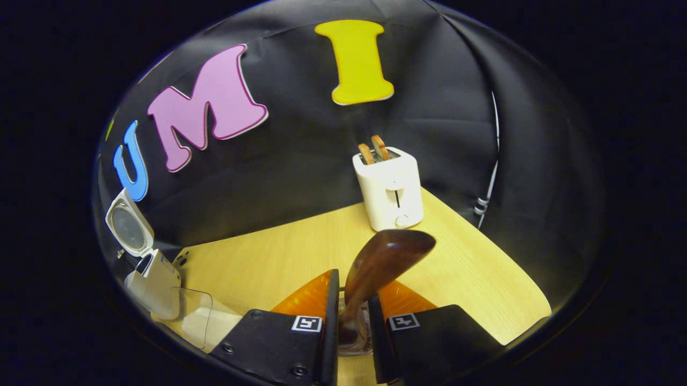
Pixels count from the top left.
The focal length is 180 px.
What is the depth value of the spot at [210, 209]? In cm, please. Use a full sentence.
The camera depth at the spot at [210, 209] is 43.4 centimetres.

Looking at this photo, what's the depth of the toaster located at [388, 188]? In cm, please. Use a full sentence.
The camera depth at the toaster located at [388, 188] is 29.8 centimetres.

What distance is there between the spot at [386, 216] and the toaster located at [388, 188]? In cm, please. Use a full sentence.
The actual distance between the spot at [386, 216] and the toaster located at [388, 188] is close to 7.0 centimetres.

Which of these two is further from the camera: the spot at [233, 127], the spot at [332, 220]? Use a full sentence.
For the spot at [233, 127] versus the spot at [332, 220], the deeper object is the spot at [332, 220].

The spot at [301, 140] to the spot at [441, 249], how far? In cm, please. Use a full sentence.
The real-world distance between the spot at [301, 140] and the spot at [441, 249] is approximately 41.1 centimetres.

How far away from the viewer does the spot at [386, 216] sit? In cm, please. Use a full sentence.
Measured from the camera, the spot at [386, 216] is 33.3 centimetres away.

